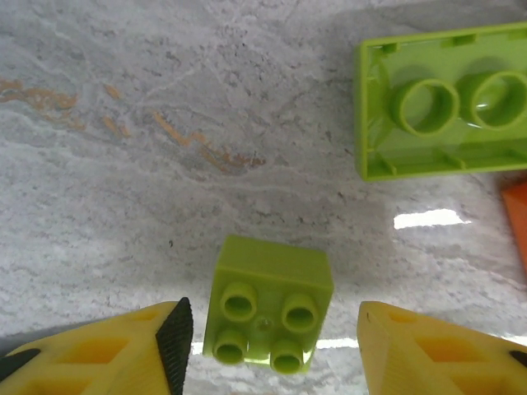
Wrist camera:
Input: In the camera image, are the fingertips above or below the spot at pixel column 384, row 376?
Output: In the camera image, the fingertips are above the spot at pixel column 384, row 376.
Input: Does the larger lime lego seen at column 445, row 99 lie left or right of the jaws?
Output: Right, no doubt.
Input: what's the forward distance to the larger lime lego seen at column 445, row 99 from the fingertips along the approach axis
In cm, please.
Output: Roughly 1 cm ahead of the tips.
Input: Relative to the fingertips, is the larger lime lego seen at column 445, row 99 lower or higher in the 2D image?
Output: The larger lime lego seen at column 445, row 99 is higher in the 2D image.
